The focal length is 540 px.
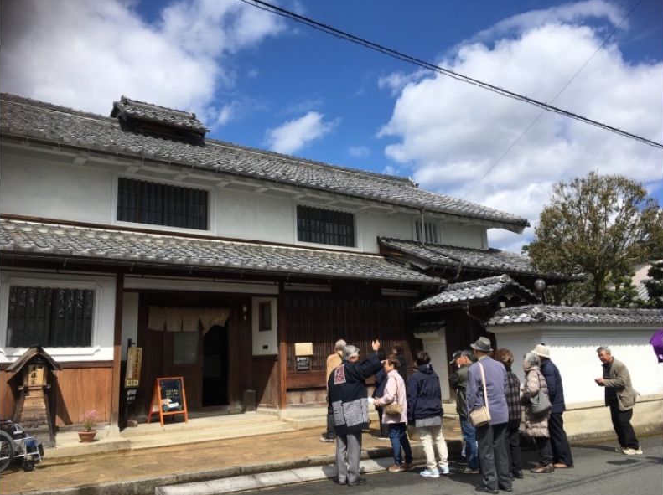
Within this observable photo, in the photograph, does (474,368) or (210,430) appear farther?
(210,430)

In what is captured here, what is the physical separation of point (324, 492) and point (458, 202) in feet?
50.5

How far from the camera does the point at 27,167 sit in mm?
11222

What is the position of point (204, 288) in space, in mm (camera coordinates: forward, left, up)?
(12294, 2918, -941)

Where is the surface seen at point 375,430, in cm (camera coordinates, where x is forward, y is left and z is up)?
(1180, -96, -402)

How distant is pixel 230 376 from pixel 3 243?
677cm

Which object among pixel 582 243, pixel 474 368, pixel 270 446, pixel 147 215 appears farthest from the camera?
pixel 582 243

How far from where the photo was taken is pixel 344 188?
51.9 ft

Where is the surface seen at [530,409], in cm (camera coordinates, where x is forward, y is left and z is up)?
(853, -316, -259)

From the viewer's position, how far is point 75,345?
1037cm

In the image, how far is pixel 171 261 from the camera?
10.6m

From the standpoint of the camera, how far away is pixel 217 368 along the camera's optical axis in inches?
582

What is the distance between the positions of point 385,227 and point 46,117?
10.1 metres

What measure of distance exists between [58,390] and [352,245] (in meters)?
8.77

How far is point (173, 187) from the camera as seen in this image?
43.3 feet

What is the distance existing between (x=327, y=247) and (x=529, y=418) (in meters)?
7.99

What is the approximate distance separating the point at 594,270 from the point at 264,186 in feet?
45.8

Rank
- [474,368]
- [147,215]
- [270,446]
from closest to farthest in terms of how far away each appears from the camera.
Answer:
[474,368] < [270,446] < [147,215]

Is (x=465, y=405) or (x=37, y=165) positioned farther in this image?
(x=37, y=165)

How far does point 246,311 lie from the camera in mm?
14189

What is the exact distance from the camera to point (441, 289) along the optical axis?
49.2 feet

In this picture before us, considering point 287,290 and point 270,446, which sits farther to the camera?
point 287,290

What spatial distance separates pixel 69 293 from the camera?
10486 millimetres
